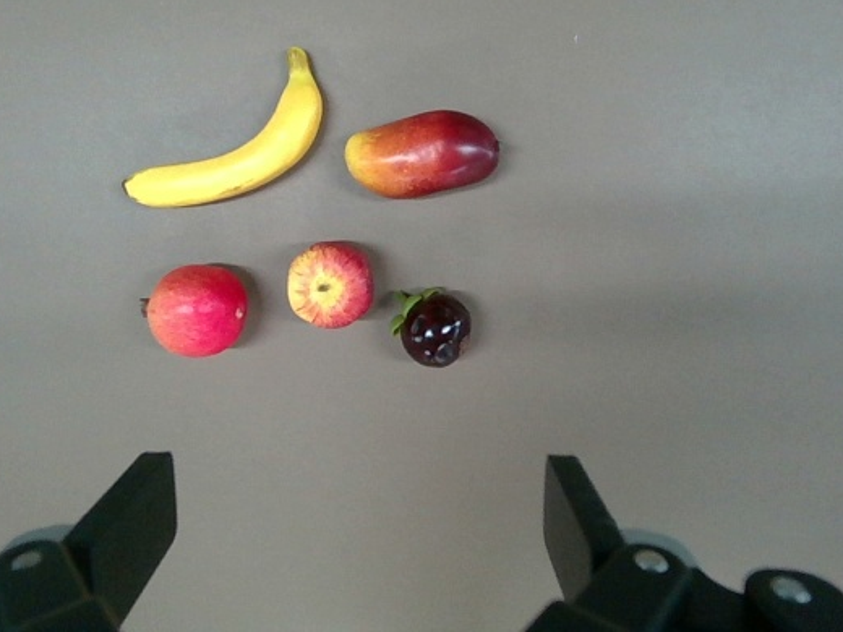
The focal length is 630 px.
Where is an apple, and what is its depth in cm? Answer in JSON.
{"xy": [331, 274], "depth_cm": 49.1}
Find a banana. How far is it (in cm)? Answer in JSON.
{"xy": [234, 174], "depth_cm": 51.2}
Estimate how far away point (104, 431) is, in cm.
58.2
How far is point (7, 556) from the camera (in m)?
0.103
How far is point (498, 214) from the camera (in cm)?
53.9
